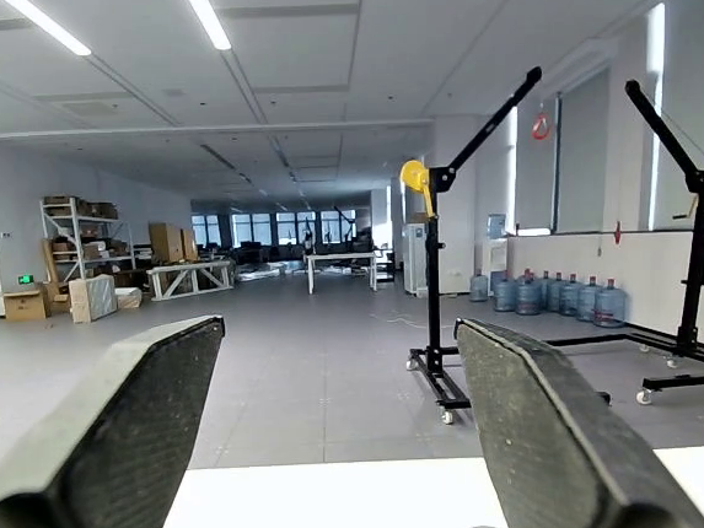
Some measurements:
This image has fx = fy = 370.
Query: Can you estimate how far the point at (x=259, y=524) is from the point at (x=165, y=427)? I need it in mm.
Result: Roughly 332 millimeters
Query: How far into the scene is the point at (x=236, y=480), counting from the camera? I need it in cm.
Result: Roughly 38.4 centimeters
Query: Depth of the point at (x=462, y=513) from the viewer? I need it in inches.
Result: Roughly 12.7 inches
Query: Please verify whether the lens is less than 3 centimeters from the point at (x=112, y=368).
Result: Nope
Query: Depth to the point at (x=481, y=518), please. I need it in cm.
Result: Roughly 31.7 centimeters
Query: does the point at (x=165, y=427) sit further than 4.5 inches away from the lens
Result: Nope
